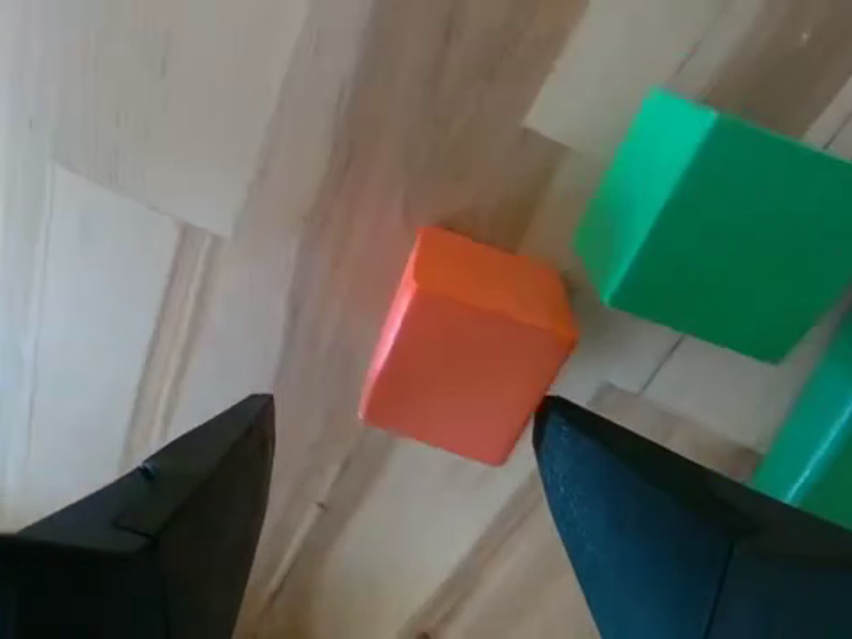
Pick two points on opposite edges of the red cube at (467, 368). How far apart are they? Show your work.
Real span ≈ 4.0 cm
Endpoints: (440, 447), (507, 253)
Span in pixels = √((507 - 440)² + (447 - 253)²) = 205 px
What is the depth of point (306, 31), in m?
0.107
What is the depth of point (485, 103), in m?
0.108
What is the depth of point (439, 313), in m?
0.096
